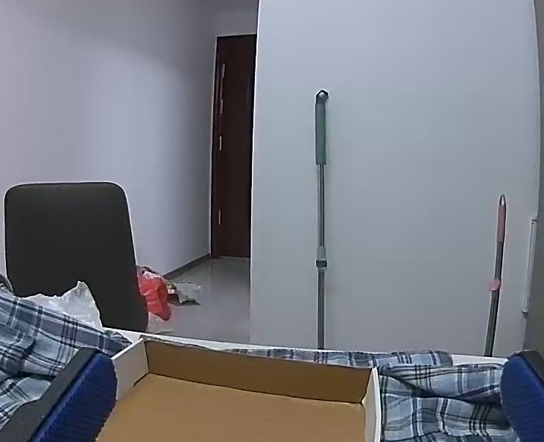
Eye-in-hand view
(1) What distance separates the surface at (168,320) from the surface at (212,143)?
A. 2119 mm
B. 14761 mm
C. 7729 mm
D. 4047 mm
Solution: A
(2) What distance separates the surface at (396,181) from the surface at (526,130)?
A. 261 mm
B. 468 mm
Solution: B
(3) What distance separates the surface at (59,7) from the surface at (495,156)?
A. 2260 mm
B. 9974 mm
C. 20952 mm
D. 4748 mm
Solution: A
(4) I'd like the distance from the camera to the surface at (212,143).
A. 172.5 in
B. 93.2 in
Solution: A
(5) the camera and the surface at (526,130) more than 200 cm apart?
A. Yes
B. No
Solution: B
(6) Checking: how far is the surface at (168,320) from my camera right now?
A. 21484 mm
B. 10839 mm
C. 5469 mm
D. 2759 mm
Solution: D
